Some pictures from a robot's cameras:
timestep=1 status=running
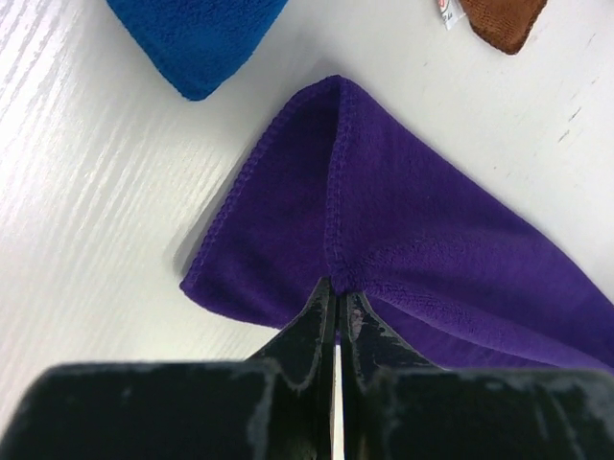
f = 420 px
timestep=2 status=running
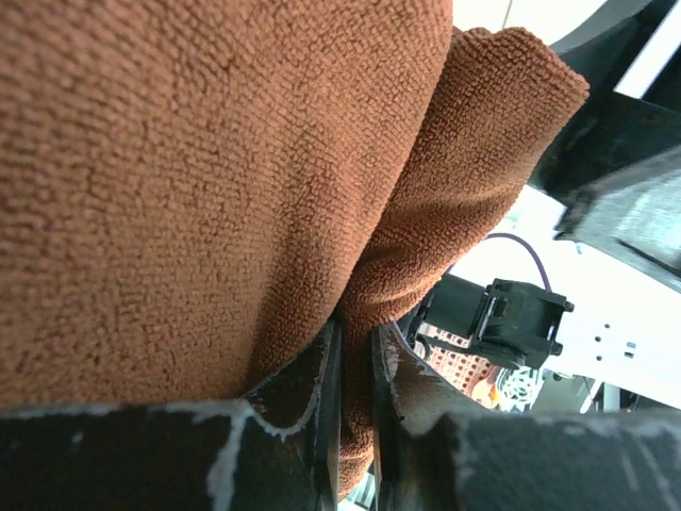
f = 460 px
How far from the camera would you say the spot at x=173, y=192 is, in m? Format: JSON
{"value_m": 0.07}

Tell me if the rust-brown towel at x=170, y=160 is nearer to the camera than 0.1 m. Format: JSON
{"value": true}

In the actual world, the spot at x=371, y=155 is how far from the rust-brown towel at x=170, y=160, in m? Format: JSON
{"value_m": 0.05}

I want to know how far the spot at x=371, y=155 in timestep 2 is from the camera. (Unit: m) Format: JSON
{"value_m": 0.10}

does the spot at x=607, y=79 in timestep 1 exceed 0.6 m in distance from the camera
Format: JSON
{"value": false}

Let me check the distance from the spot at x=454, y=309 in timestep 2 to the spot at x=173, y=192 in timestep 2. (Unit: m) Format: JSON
{"value_m": 0.45}

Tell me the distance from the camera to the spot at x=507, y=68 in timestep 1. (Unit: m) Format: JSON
{"value_m": 0.23}

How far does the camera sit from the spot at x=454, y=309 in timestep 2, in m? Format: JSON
{"value_m": 0.48}

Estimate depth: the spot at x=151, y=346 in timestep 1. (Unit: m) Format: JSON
{"value_m": 0.23}

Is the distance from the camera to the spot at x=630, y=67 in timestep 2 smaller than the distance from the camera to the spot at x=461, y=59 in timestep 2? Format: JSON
{"value": false}

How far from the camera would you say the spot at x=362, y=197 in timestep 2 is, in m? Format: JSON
{"value_m": 0.11}

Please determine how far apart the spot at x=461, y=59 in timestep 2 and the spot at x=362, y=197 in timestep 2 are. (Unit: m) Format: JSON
{"value_m": 0.04}

